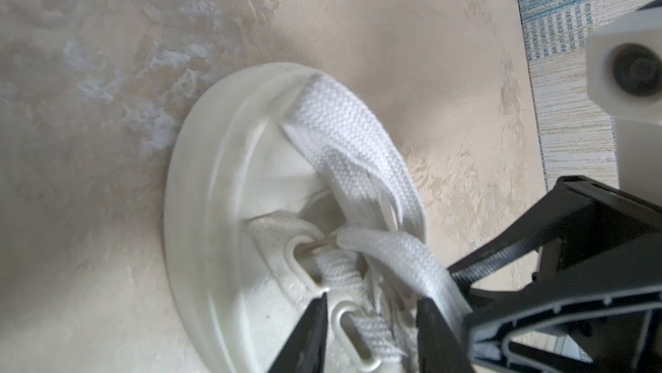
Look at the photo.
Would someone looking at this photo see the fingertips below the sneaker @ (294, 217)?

Yes.

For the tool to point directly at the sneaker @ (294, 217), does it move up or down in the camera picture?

Up.

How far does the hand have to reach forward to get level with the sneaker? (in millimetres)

27 mm in the pointing direction.

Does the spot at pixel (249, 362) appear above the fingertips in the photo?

No.

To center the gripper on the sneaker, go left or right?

Easy: left.

